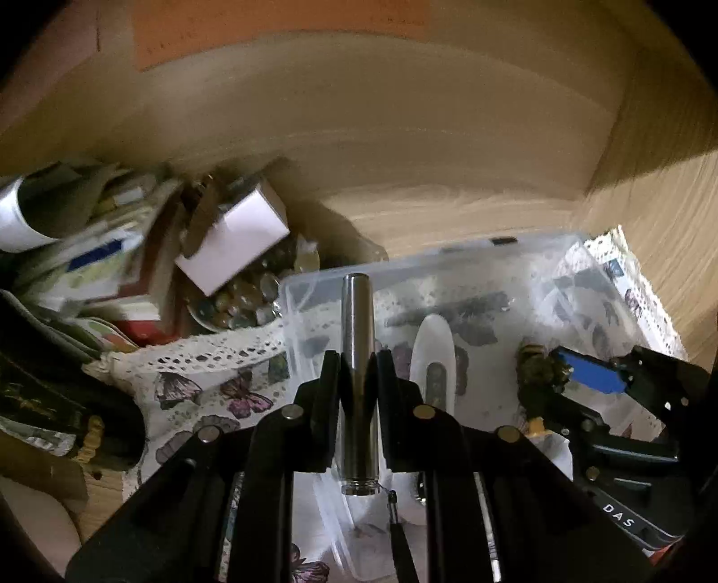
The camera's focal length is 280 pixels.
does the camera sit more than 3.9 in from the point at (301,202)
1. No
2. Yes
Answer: 2
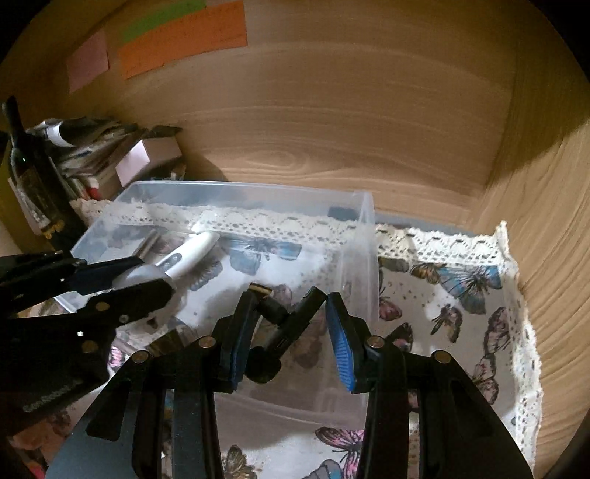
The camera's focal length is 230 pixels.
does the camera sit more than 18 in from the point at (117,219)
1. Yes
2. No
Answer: 2
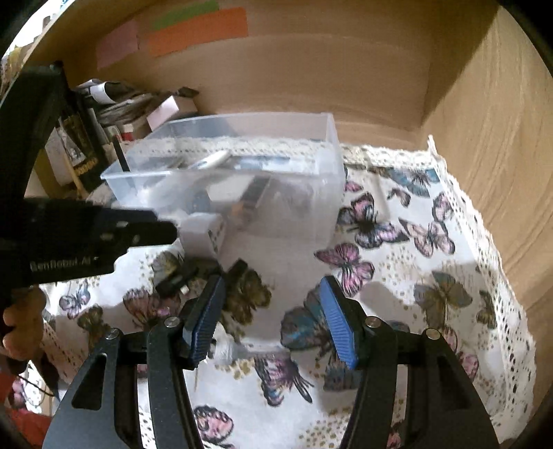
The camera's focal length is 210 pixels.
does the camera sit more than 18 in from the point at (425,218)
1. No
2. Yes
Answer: 1
